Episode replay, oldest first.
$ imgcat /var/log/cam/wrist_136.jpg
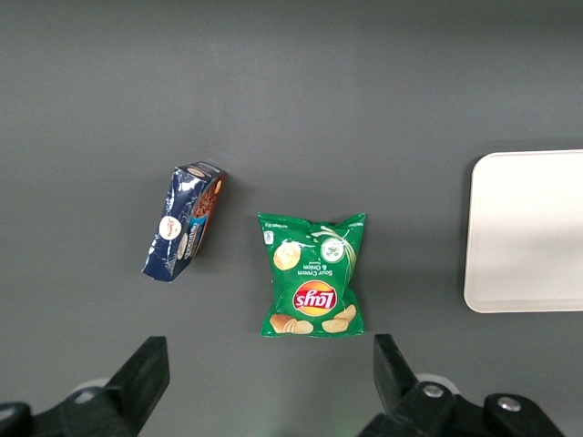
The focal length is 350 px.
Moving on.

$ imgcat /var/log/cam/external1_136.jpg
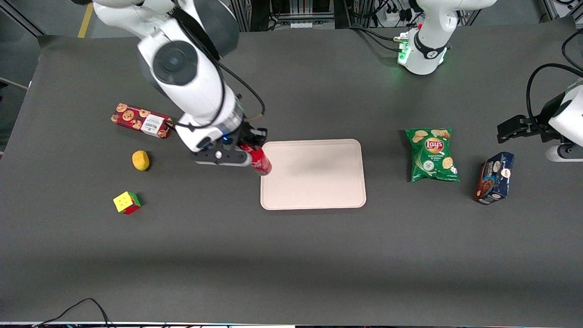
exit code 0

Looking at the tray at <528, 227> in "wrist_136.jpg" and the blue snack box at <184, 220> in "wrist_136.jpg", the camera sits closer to the blue snack box.
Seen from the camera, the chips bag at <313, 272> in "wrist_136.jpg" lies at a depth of twenty inches.
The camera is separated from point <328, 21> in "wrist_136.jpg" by twenty inches.
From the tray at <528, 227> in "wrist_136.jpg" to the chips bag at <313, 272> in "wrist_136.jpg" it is fourteen inches.
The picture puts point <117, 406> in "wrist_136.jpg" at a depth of four inches.
